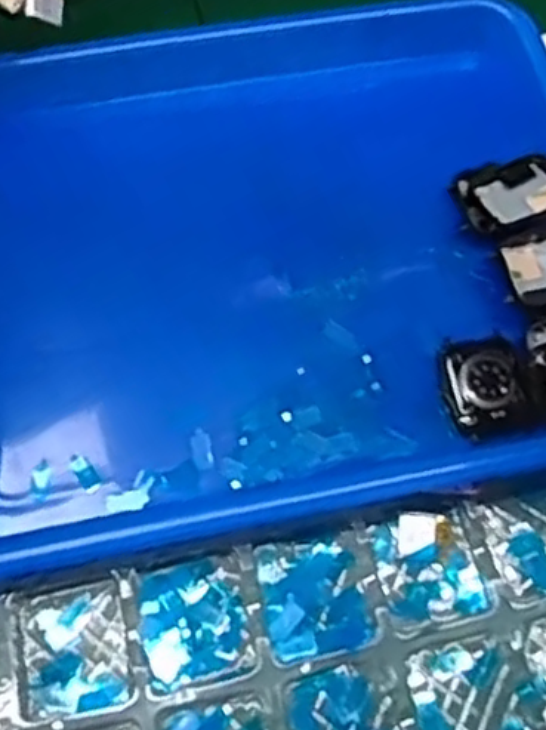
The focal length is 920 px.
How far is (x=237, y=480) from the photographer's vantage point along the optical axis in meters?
0.394

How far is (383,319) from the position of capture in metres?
0.421

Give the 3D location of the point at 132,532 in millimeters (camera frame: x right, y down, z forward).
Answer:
(-58, 68, 385)

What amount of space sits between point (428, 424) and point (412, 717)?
0.382 feet

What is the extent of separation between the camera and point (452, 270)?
42.1cm

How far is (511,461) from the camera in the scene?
0.395 m

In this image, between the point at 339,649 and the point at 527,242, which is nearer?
the point at 339,649

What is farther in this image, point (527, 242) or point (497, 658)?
point (527, 242)

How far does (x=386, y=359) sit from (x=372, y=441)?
1.52 inches

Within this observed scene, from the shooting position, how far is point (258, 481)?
15.50 inches

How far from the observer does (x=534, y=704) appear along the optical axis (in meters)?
0.381

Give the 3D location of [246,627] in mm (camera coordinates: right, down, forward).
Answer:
(-11, 106, 385)

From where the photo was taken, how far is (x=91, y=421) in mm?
410

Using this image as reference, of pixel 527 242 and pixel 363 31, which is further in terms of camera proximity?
pixel 363 31

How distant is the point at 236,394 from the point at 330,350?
0.047m

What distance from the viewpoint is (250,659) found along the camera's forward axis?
37.9 cm

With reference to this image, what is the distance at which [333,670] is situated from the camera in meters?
0.379

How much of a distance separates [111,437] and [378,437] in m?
0.116

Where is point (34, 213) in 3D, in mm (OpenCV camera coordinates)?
(-120, -76, 459)

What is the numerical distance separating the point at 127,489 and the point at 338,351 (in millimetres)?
110

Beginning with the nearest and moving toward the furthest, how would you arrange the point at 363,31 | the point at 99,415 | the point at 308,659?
the point at 308,659
the point at 99,415
the point at 363,31

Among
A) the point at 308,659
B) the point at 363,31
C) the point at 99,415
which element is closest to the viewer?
the point at 308,659
